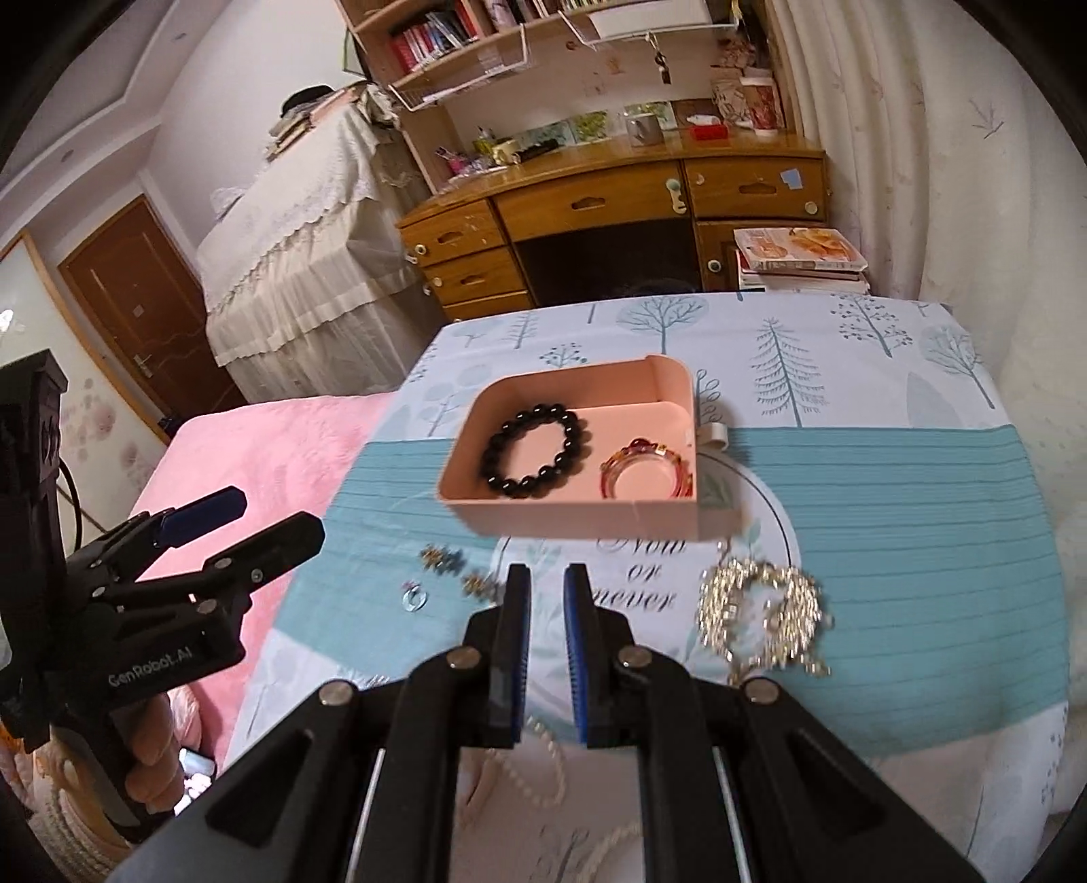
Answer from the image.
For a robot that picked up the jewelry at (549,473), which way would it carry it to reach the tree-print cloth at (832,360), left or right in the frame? Right
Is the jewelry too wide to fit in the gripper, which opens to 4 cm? Yes
